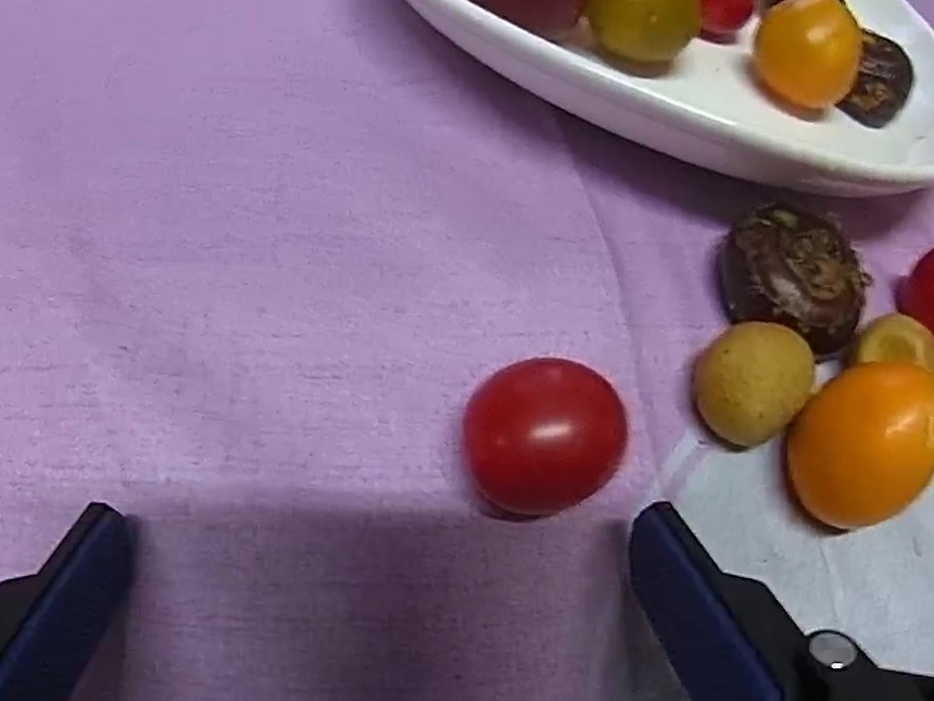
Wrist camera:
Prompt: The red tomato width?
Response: Looks like 3.1 cm.

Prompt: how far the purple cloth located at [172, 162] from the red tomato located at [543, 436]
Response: Approximately 11.6 cm.

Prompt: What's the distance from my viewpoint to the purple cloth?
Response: Its depth is about 16.4 cm.

